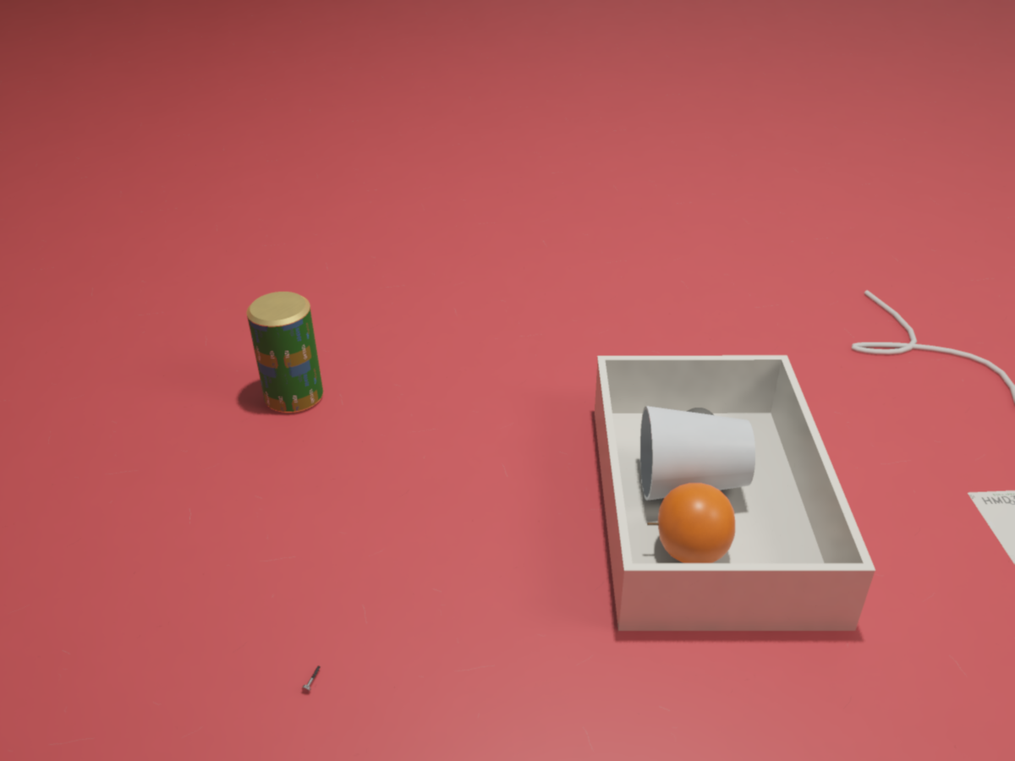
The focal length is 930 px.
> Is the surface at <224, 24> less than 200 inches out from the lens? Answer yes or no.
yes
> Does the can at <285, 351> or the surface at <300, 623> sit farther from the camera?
the can at <285, 351>
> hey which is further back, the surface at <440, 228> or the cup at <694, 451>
the surface at <440, 228>
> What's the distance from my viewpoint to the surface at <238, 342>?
approximately 45.1 inches
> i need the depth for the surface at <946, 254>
approximately 51.6 inches
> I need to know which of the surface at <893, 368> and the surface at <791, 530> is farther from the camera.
the surface at <893, 368>
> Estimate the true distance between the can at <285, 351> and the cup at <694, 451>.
approximately 17.1 inches
